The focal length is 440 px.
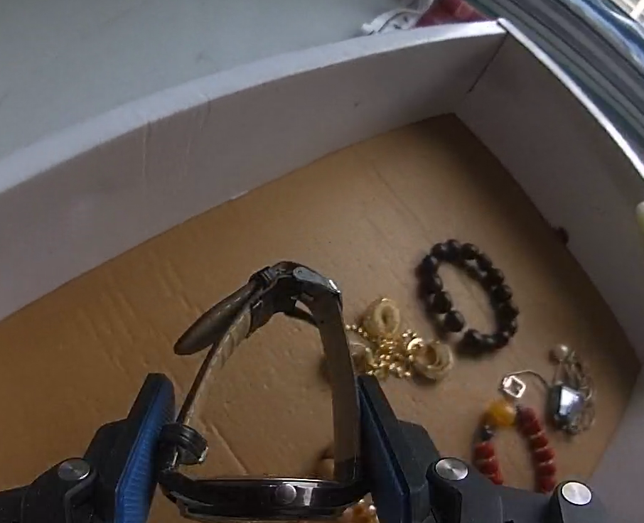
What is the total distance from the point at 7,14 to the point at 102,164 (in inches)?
13.66

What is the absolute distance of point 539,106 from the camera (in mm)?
306

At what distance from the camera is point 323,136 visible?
0.872ft

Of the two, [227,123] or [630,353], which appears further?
[630,353]

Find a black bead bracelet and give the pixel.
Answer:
(468,295)

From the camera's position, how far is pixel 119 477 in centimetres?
6.7

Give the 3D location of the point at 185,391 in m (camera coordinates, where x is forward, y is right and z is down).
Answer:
(0.200, -0.065, 0.064)

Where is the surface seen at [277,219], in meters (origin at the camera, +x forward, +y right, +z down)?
(0.261, -0.026, -0.025)

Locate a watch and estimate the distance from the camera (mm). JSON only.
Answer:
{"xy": [263, 428], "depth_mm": 204}

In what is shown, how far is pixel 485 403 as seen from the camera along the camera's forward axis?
247mm

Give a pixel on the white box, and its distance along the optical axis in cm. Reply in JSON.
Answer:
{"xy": [136, 136], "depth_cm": 15.2}

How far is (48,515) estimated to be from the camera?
0.05 metres

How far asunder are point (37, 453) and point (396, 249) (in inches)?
9.33

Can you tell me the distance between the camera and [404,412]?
229 millimetres

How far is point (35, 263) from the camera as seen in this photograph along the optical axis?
170mm

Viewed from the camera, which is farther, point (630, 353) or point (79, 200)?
point (630, 353)

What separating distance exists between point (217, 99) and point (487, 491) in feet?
0.54

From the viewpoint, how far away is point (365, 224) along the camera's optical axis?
0.28 metres

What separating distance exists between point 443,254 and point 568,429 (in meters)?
0.15

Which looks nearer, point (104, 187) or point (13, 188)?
point (13, 188)

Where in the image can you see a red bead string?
(519,434)

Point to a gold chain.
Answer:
(395, 346)
